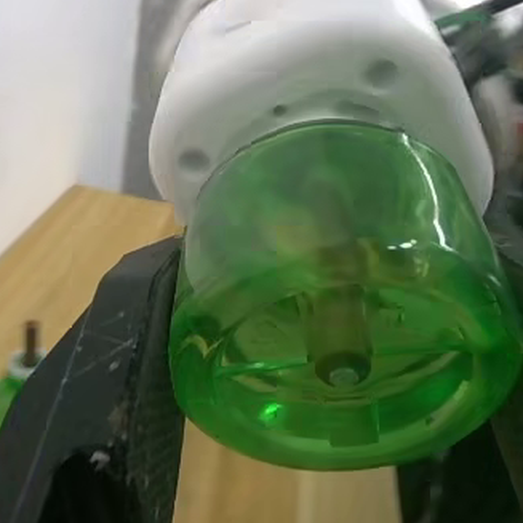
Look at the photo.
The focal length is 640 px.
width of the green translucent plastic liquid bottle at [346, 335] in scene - 4 cm
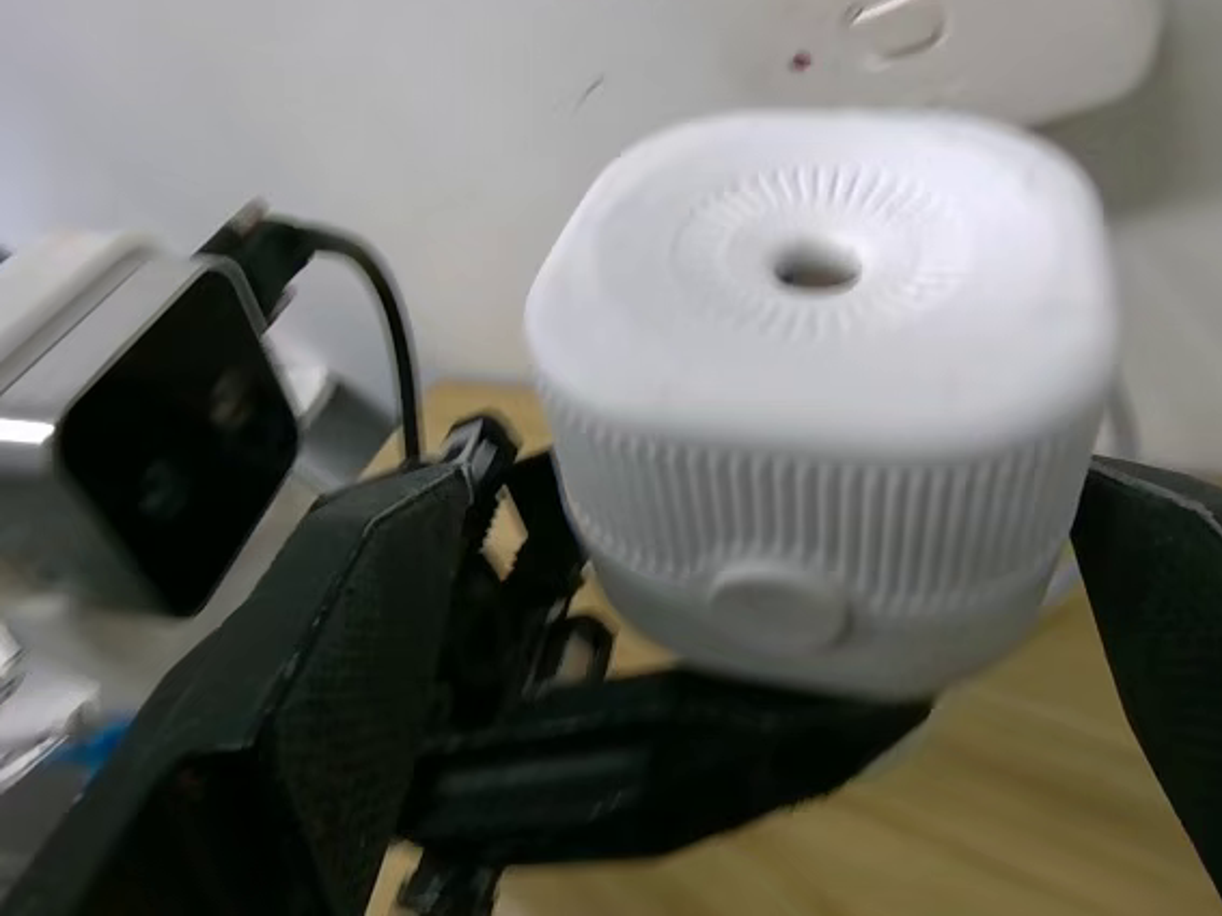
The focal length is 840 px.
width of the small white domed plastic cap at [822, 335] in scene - 5 cm
